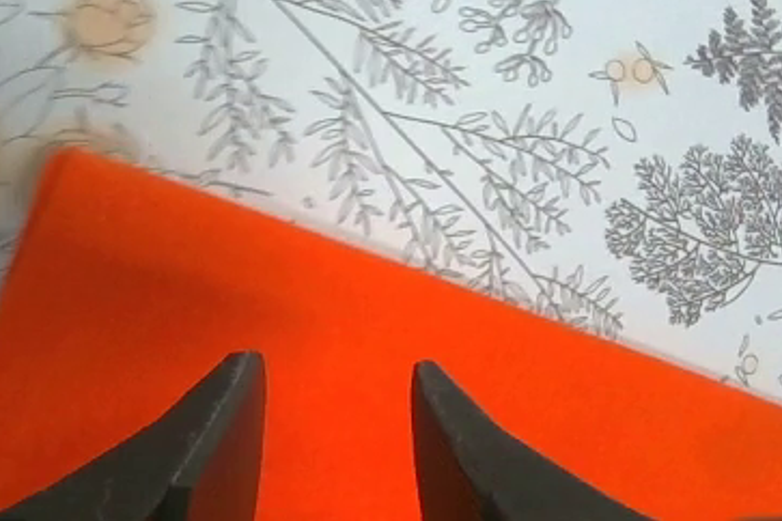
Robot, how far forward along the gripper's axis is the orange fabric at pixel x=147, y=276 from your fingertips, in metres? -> 0.048 m.
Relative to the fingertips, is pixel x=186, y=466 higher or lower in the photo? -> Lower.
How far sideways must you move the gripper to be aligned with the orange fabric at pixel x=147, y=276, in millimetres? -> 45 mm to the left.
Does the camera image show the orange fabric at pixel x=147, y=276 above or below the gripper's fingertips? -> Above.
